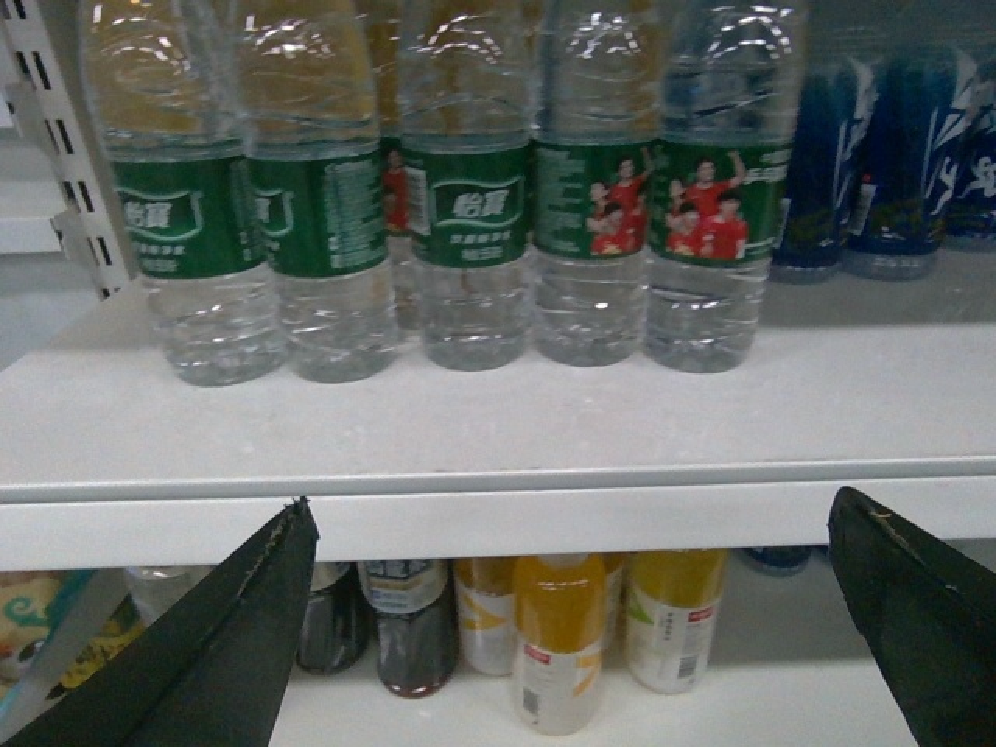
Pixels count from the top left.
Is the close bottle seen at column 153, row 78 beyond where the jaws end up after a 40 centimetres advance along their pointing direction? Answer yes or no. no
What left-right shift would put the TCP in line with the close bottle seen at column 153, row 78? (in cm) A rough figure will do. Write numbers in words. left: sixteen centimetres
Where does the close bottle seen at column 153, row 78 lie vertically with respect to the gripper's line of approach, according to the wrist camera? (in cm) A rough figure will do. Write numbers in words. up: five centimetres
